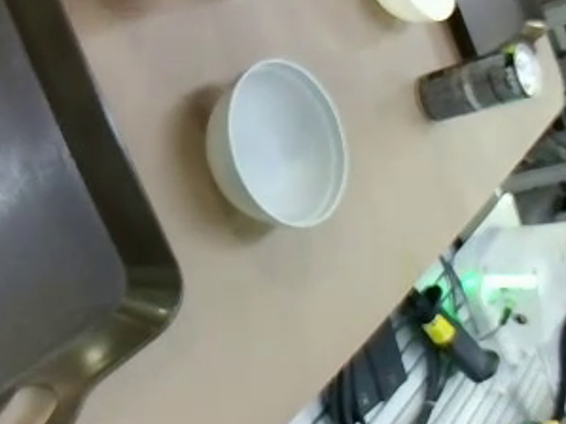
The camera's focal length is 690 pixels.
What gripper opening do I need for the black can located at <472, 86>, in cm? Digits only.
4.4
